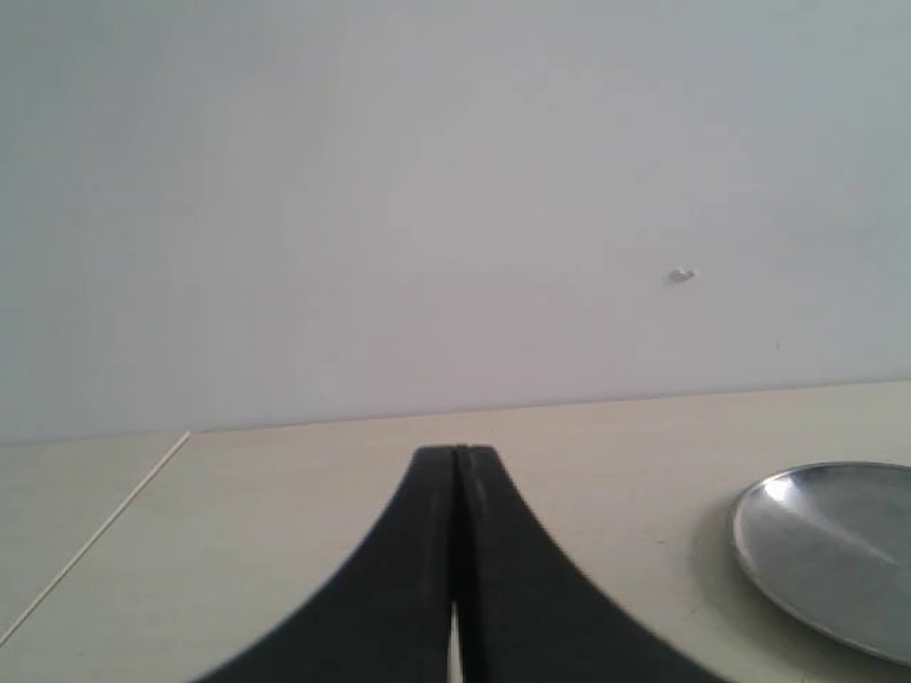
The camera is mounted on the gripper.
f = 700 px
In this wrist-cam shot, should you move up or down to point straight at the plate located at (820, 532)?
Options: down | up
=> down
What's the along-axis gap between the gripper tips and the plate?
Options: 536 millimeters | 280 millimeters
=> 280 millimeters
Camera view: the plate left or right of the gripper?
Options: left | right
=> right
